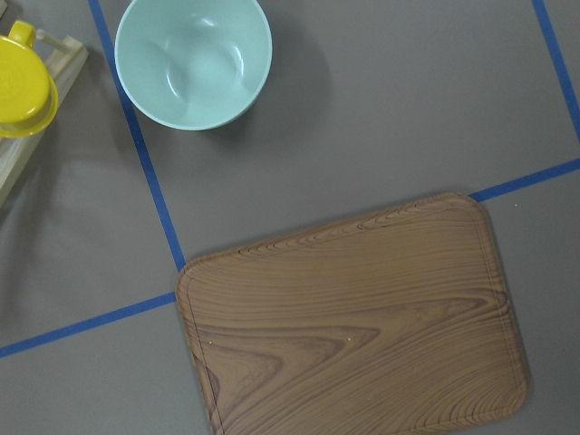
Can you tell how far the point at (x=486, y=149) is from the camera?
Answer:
0.40 meters.
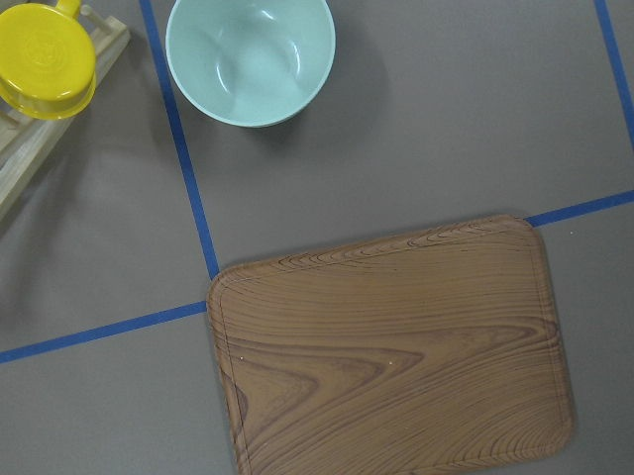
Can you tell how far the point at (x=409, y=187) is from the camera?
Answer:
0.42 meters.
